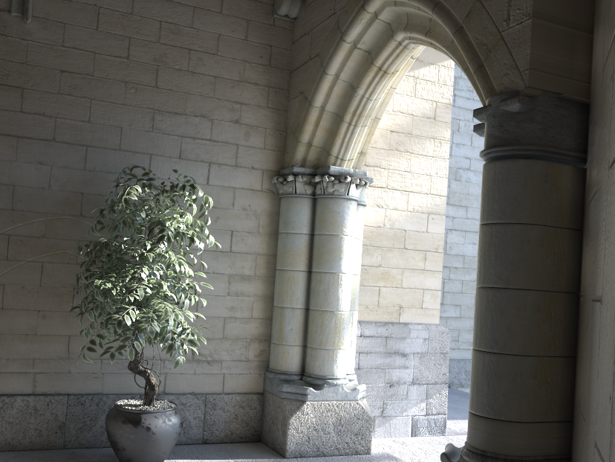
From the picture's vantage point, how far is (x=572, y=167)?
245 centimetres

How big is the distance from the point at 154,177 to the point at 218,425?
156 cm

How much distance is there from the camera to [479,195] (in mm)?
7454

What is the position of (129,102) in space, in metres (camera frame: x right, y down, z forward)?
(-1.05, -0.76, 3.86)

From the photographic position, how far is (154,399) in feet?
11.8

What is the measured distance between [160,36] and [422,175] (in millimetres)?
2035

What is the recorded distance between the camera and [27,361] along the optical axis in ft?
11.6

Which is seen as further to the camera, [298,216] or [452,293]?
[452,293]

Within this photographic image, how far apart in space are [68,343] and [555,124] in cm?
275

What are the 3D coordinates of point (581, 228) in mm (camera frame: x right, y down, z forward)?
(1004, -7, 2461)

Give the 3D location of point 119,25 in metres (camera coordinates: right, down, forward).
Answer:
(-1.10, -1.20, 3.86)

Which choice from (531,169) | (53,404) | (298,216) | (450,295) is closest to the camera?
(531,169)

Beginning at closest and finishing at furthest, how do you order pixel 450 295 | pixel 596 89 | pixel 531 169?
1. pixel 596 89
2. pixel 531 169
3. pixel 450 295

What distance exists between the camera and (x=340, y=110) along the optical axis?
3974 mm

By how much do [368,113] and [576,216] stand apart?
172 cm

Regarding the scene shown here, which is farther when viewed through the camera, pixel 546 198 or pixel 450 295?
pixel 450 295

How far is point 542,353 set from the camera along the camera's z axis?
2.36 metres

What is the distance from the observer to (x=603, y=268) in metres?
1.67

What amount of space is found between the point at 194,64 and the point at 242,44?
355 millimetres

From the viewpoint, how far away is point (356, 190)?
13.3ft

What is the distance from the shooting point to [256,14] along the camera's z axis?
13.9 ft

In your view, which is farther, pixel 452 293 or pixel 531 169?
pixel 452 293

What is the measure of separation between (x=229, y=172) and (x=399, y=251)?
1.35 m
